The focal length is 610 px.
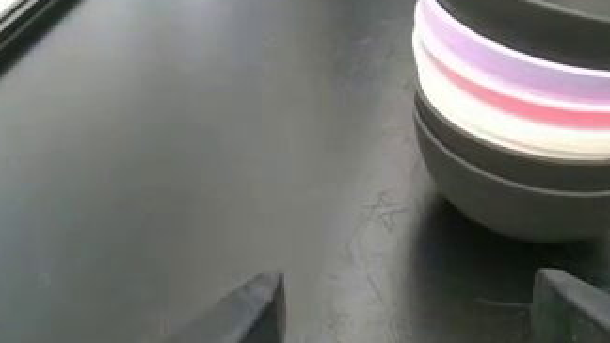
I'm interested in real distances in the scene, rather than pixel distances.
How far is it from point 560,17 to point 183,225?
0.822 ft

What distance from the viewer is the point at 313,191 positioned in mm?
396

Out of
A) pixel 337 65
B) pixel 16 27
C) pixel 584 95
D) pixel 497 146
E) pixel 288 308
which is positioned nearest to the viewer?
pixel 584 95

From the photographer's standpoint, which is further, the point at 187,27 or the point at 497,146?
the point at 187,27

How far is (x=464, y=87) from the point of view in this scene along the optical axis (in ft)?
0.892

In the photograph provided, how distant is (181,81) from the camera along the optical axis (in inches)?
19.79

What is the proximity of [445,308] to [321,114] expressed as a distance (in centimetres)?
19.0

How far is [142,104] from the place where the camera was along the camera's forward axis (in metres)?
0.483

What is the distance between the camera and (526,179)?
278 millimetres

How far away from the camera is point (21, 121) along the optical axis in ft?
1.556

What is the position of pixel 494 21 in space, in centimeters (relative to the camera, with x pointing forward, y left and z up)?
(23.8, -7.5, 5.9)

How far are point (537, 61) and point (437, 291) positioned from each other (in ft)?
0.477

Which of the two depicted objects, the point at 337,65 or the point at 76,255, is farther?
the point at 337,65

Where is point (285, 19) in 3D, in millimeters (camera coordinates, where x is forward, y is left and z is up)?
(569, 17, 138)

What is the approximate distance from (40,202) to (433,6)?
0.921 ft

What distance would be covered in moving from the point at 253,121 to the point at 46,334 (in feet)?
0.665

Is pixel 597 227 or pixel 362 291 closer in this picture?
pixel 597 227

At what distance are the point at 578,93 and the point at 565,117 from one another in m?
0.013

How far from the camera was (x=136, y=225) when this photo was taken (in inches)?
15.17

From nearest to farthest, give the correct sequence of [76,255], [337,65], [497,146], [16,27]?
[497,146]
[76,255]
[337,65]
[16,27]

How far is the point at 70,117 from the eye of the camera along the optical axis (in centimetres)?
47.5

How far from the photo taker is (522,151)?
0.269 metres

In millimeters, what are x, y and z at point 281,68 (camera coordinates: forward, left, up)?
(509, 18, 84)
